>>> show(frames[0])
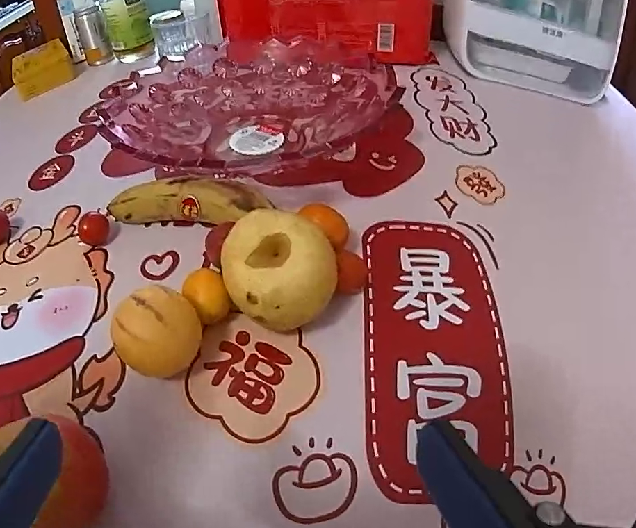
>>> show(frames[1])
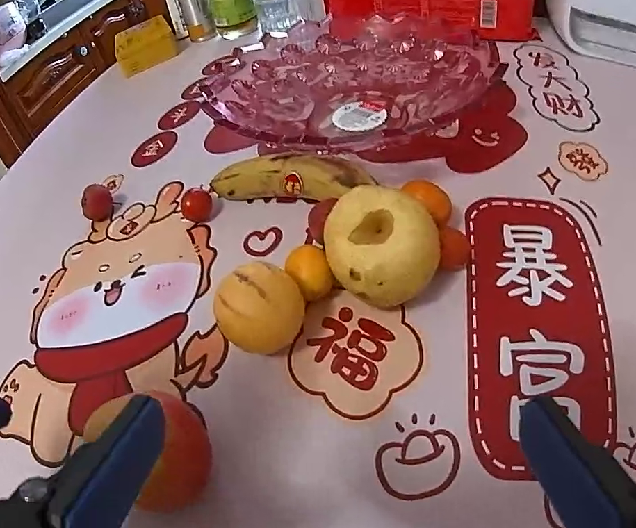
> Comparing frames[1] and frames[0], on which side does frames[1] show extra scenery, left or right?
Left
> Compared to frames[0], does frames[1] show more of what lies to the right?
No
